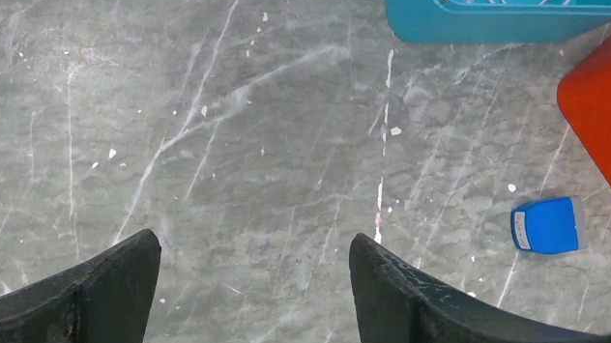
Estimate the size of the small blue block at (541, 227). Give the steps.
True size: about 5.7 cm
Edges: (511, 231), (584, 222)
Size in the image = sqrt((584 - 511)^2 + (231 - 222)^2) = 74 px
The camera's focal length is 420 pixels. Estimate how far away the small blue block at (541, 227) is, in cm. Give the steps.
Depth = focal length * true size / size in the image = 420 * 5.7 / 74 = 32.4 cm
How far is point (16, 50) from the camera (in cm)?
26.3
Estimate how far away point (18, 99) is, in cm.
26.2
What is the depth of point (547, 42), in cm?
35.5
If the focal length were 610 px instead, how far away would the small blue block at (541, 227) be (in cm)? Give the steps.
Depth = focal length * true size / size in the image = 610 * 5.7 / 74 = 47.0 cm
